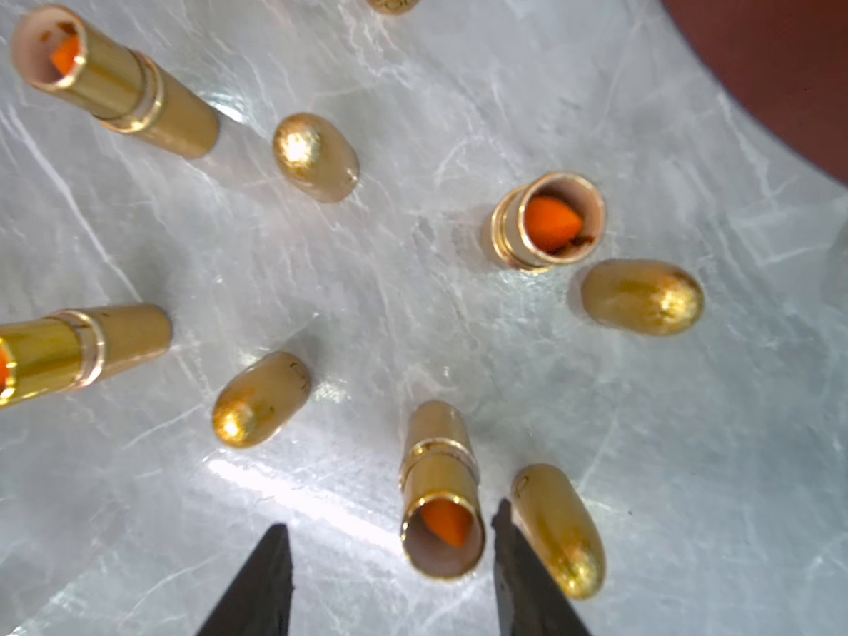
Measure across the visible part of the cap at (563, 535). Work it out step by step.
Real size: about 3.6 cm
Endpoints: (522, 470), (598, 591)
Size in pixels = sqrt((598 - 522)^2 + (591 - 470)^2) = 143 px
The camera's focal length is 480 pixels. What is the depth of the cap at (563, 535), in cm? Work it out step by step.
Distance from the camera = focal length * real size / size in pixels = 480 * 3.6 / 143 = 12.1 cm
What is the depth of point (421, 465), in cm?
10.7
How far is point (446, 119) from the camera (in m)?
0.15
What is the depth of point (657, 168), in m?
0.14
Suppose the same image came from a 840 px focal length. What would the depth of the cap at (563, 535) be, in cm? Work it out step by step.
Distance from the camera = focal length * real size / size in pixels = 840 * 3.6 / 143 = 21.1 cm
